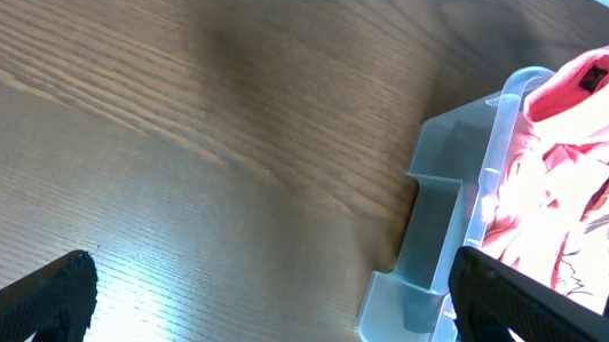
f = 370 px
### Relative to my fingertips, how far to the side is the container at (459, 158)?
16.7 centimeters right

### Relative to my fingertips, how far to the side is the pink garment at (555, 195)?
20.3 centimeters right

### How far is the pink garment at (555, 195) beyond where the jaws currently end, along the gripper axis?
14.1 centimeters

### How far is the container at (459, 158) from me, looking through this camera?
31.5 centimeters

